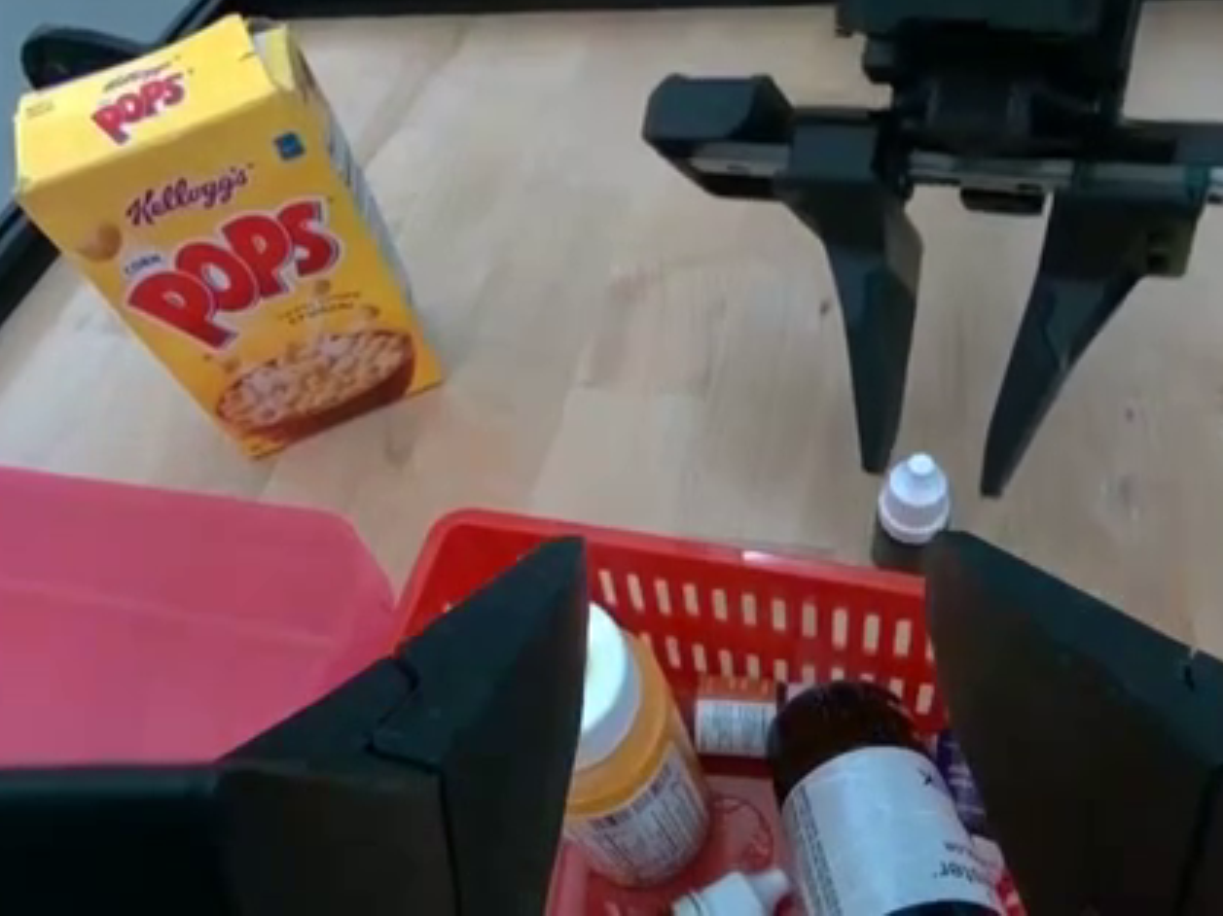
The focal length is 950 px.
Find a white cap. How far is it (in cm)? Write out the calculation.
Pixel: (912, 503)
Edges: (886, 530), (942, 474)
Span in pixels = √((942 - 886)² + (530 - 474)²) = 79 px
True span ≈ 1.9 cm
Depth = focal length · true span / span in pixels = 950 · 1.9 / 79 = 22.8 cm
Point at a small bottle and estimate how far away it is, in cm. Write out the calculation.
Pixel: (880, 844)
Edges: (782, 826), (948, 791)
Span in pixels = √((948 - 782)² + (826 - 791)²) = 170 px
True span ≈ 3.3 cm
Depth = focal length · true span / span in pixels = 950 · 3.3 / 170 = 18.4 cm
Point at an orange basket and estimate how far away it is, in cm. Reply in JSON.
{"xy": [757, 614], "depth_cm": 21.4}
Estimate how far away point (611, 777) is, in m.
0.163
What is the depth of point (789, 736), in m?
0.205
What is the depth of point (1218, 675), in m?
0.071
